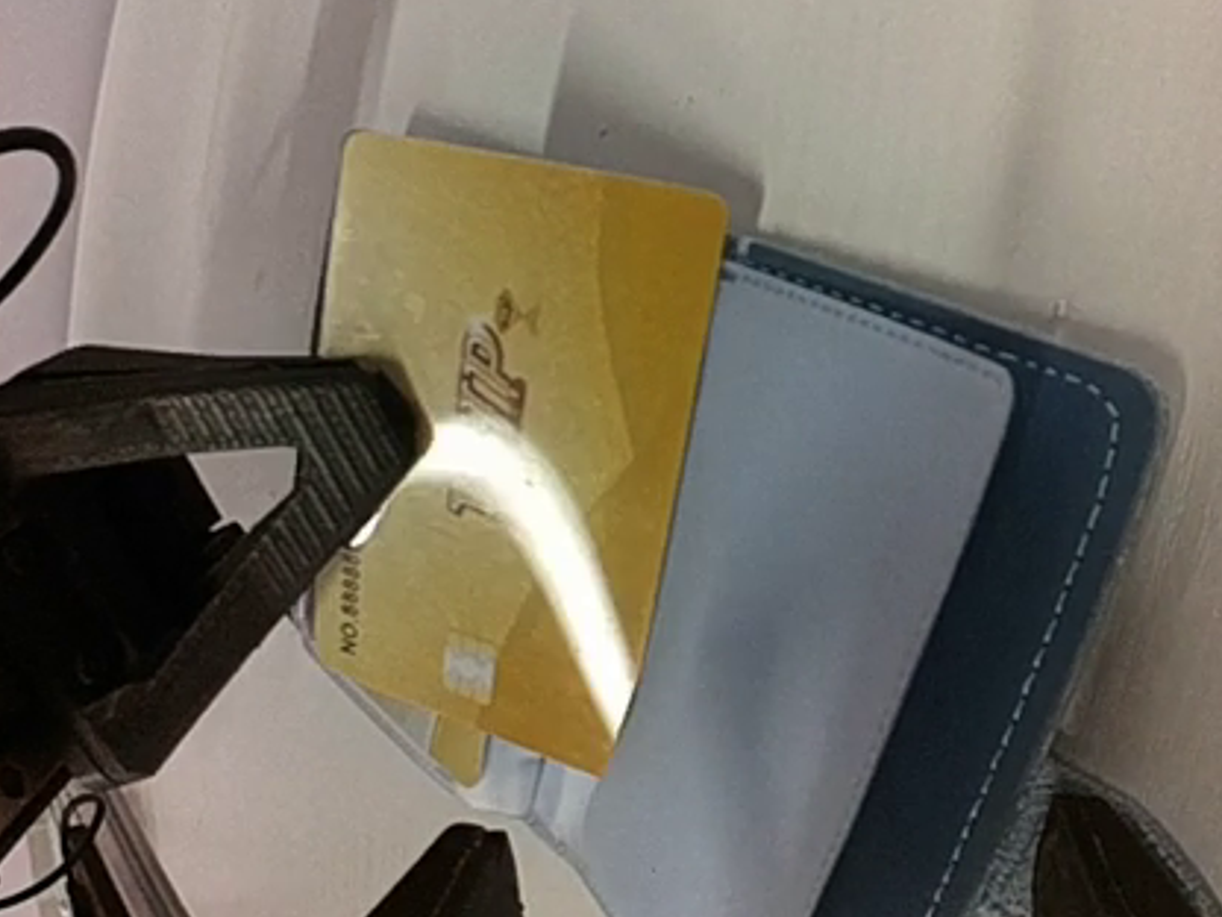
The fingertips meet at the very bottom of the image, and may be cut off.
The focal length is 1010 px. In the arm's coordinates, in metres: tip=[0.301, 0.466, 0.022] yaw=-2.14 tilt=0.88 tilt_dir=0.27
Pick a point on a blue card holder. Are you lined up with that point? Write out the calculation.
Blue card holder: at (976, 718)
Spot straight below the gripper: (817, 844)
Error right in the image: about 0.018 m
Error up in the image: about 0.018 m
Image right, in the arm's axes = (cos(yaw), sin(yaw)) = (cos(-2.14), sin(-2.14)) = (-0.539, -0.842)
Image up, in the arm's axes = (-sin(yaw), cos(yaw)) = (0.842, -0.539)
Move = error right * image right + error up * image up = 0.018 * (-0.539, -0.842) + 0.018 * (0.842, -0.539) = (0.005, -0.025) m
New position = tip + move = (0.301, 0.466) + (0.005, -0.025) = (0.306, 0.441) m
Length of the move = sqrt(0.005^2 + (-0.025)^2) = 0.025 m
Lined up (within 0.02 m)? 0.025 >= 0.02, so no
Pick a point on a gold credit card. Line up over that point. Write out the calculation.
Gold credit card: at (533, 292)
Spot straight below the gripper: (817, 844)
Error right in the image: about -0.040 m
Error up in the image: about 0.064 m
Image right, in the arm's axes = (cos(yaw), sin(yaw)) = (cos(-2.14), sin(-2.14)) = (-0.539, -0.842)
Image up, in the arm's axes = (-sin(yaw), cos(yaw)) = (0.842, -0.539)
Move = error right * image right + error up * image up = -0.040 * (-0.539, -0.842) + 0.064 * (0.842, -0.539) = (0.075, -0.001) m
New position = tip + move = (0.301, 0.466) + (0.075, -0.001) = (0.376, 0.465) m
Length of the move = sqrt(0.075^2 + (-0.001)^2) = 0.075 m
Lined up to begin with (within 0.02 m)? 0.075 >= 0.02, so no
